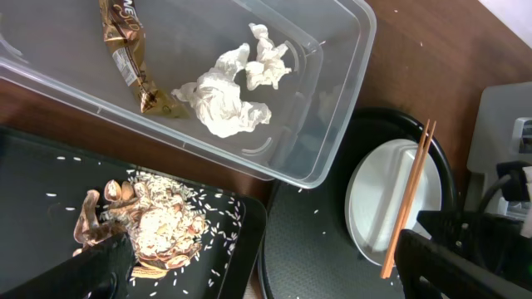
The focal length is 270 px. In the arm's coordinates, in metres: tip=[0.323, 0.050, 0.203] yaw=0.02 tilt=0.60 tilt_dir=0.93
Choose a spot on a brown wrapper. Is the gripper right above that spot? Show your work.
Brown wrapper: pixel (125, 36)
Going straight down, the gripper lands at: (188, 181)
Offset right in the picture ≈ -0.060 m
Offset up in the picture ≈ 0.131 m
Picture right, in the arm's axes = (cos(yaw), sin(yaw)) = (cos(0.02), sin(0.02)) = (1.000, 0.020)
Picture up, in the arm's axes = (-sin(yaw), cos(yaw)) = (-0.020, 1.000)
Move = offset right * picture right + offset up * picture up = -0.060 * (1.000, 0.020) + 0.131 * (-0.020, 1.000) = (-0.063, 0.130) m
Goal = tip + move = (0.323, 0.050) + (-0.063, 0.130) = (0.260, 0.180) m
Length of the move = sqrt((-0.063)^2 + 0.130^2) = 0.144 m
Lined up (within 0.02 m)? 0.144 >= 0.02, so no
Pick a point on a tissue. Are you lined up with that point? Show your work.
Tissue: pixel (229, 115)
Going straight down, the gripper lands at: (188, 181)
Offset right in the picture ≈ 0.033 m
Offset up in the picture ≈ 0.067 m
Picture right, in the arm's axes = (cos(yaw), sin(yaw)) = (cos(0.02), sin(0.02)) = (1.000, 0.020)
Picture up, in the arm's axes = (-sin(yaw), cos(yaw)) = (-0.020, 1.000)
Move = offset right * picture right + offset up * picture up = 0.033 * (1.000, 0.020) + 0.067 * (-0.020, 1.000) = (0.032, 0.068) m
Goal = tip + move = (0.323, 0.050) + (0.032, 0.068) = (0.355, 0.118) m
Length of the move = sqrt(0.032^2 + 0.068^2) = 0.075 m
Lined up (within 0.02 m)? 0.075 >= 0.02, so no
